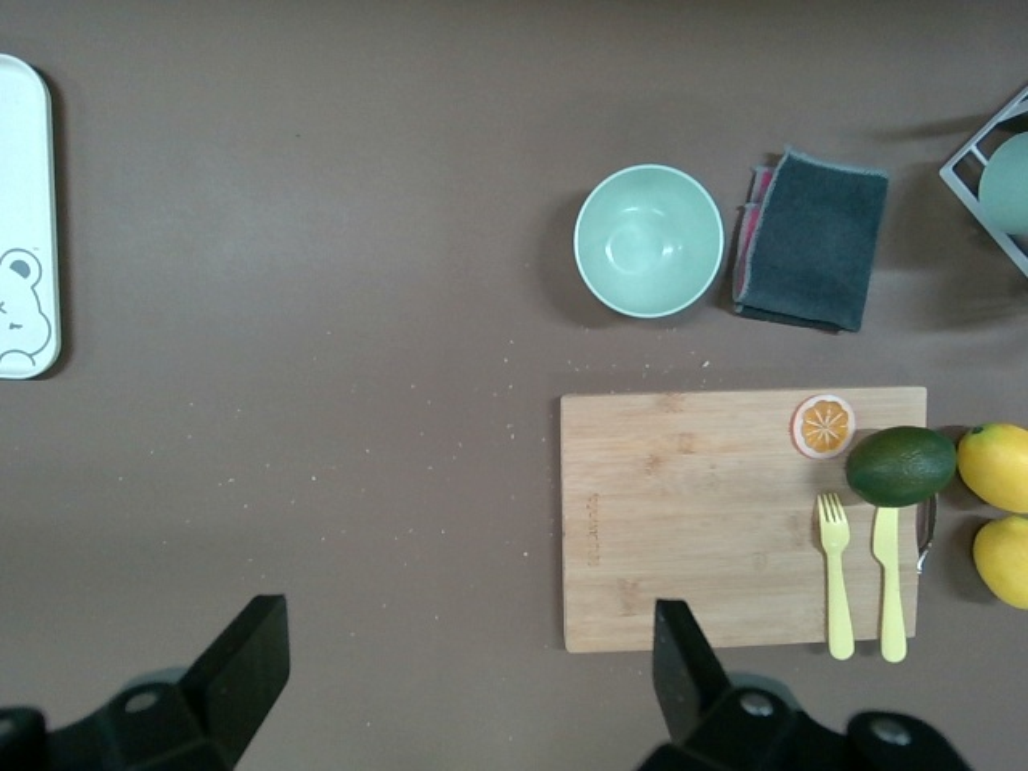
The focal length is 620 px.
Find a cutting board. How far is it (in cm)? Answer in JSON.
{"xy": [686, 489], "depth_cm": 55.3}
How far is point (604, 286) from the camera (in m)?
0.522
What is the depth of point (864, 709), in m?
0.592
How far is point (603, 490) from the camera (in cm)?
55.1
